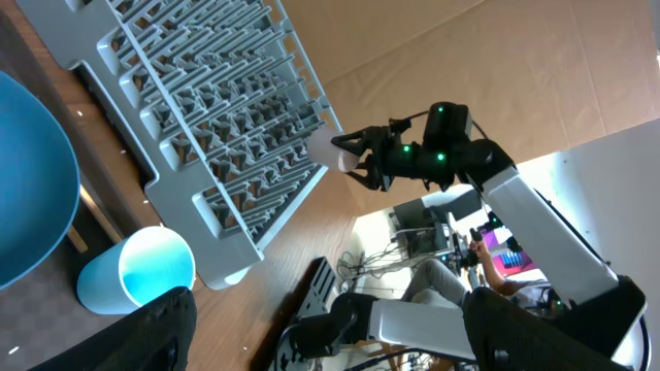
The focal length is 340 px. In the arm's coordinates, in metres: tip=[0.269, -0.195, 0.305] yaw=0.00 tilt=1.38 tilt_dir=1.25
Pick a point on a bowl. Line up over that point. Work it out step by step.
Bowl: at (39, 176)
Going straight down, the gripper lands: left of the picture
Gap right in the picture: about -0.032 m (as if seen from straight overhead; perspective puts the point's pixel right of the landing spot)
Gap up in the picture: about 0.163 m
Picture right, in the arm's axes = (cos(yaw), sin(yaw)) = (cos(0.00), sin(0.00)) = (1.000, 0.000)
Picture up, in the arm's axes = (-sin(yaw), cos(yaw)) = (0.000, 1.000)
Move = gap right * picture right + gap up * picture up = -0.032 * (1.000, 0.000) + 0.163 * (0.000, 1.000) = (-0.032, 0.163) m
New position = tip + move = (0.269, -0.195) + (-0.032, 0.163) = (0.237, -0.032) m
Distance to move = sqrt((-0.032)^2 + 0.163^2) = 0.166 m
Lined up already (within 0.02 m)? 0.166 >= 0.02, so no
